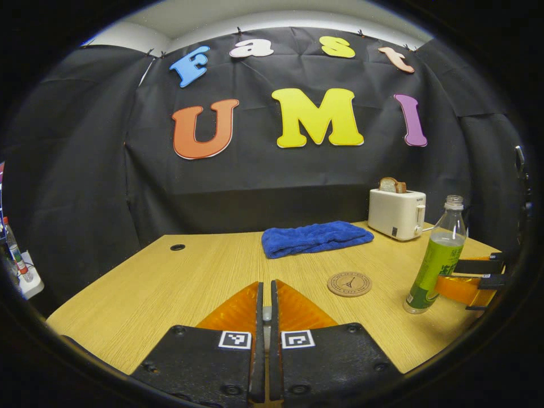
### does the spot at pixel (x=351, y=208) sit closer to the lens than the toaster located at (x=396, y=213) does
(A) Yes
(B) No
B

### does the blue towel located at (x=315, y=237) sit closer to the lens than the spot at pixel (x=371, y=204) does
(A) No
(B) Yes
B

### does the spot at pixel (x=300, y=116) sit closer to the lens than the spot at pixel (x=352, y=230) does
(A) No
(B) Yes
A

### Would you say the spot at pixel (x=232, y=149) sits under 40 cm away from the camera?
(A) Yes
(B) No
B

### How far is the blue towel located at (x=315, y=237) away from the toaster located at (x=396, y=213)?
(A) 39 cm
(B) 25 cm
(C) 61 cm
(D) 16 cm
B

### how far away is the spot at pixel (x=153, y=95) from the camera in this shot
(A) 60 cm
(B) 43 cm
A

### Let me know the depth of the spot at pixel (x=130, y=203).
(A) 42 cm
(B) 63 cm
B

